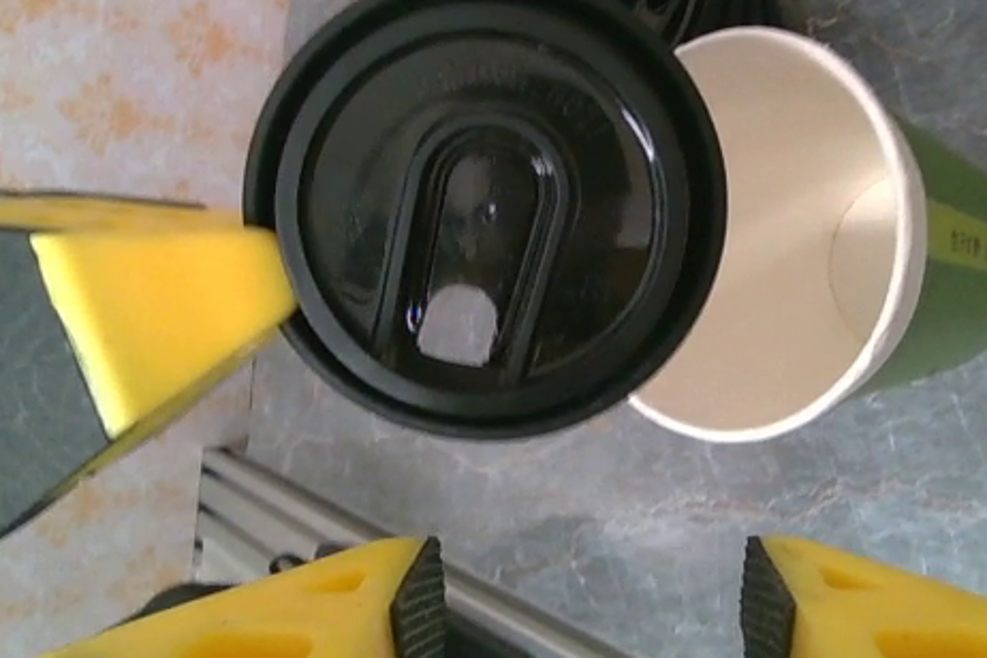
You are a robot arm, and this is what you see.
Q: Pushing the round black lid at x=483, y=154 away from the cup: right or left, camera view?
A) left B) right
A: A
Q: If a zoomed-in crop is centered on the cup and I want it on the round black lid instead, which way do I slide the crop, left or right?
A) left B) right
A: A
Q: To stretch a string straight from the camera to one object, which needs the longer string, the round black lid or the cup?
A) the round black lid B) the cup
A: B
